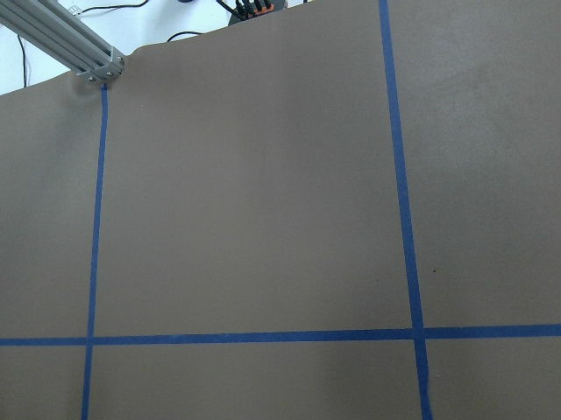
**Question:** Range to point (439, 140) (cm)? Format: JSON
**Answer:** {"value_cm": 41.2}

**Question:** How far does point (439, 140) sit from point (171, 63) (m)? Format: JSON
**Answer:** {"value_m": 0.372}

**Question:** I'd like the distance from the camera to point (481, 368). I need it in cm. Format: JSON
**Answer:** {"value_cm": 35.6}

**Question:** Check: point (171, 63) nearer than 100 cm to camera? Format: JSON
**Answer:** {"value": true}

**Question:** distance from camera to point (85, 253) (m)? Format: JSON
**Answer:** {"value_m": 0.542}

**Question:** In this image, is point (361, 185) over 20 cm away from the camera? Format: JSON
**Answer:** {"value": true}

